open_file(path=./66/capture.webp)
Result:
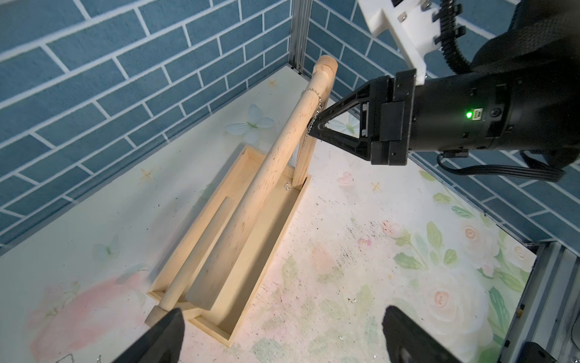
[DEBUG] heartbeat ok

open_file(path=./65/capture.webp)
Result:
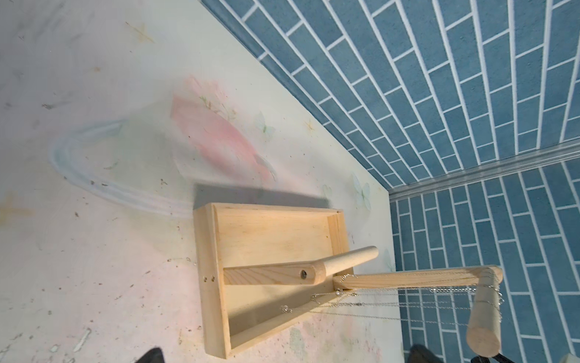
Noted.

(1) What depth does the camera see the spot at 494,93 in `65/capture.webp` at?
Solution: 20.6 inches
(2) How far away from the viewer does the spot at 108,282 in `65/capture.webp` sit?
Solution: 8.1 inches
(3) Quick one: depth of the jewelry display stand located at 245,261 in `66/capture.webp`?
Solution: 14.6 inches
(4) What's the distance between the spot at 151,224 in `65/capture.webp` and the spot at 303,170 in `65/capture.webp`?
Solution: 11.5 inches
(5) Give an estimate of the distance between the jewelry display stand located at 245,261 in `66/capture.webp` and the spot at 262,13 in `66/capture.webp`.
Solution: 19.2 inches
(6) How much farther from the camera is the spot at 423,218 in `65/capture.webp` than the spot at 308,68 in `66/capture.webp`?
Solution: 7.7 inches
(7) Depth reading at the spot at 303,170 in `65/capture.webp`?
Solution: 18.8 inches
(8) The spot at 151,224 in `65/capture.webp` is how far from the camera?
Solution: 9.6 inches
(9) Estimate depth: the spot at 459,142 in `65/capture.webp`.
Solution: 25.8 inches
